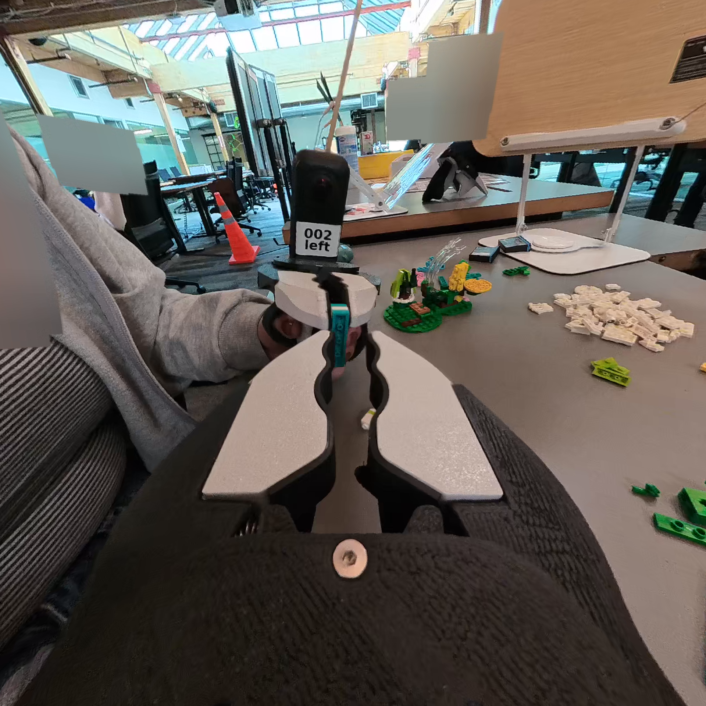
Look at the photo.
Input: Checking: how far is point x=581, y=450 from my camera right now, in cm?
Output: 19.9 centimeters, roughly.
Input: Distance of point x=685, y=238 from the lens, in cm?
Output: I'd estimate 49.1 centimeters.
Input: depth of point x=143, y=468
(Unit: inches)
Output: Somewhere near 12.2 inches.
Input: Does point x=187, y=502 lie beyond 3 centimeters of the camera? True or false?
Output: true
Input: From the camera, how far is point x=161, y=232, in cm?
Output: Estimated at 270.6 centimeters.
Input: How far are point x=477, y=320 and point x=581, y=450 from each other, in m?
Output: Just about 0.184 meters.
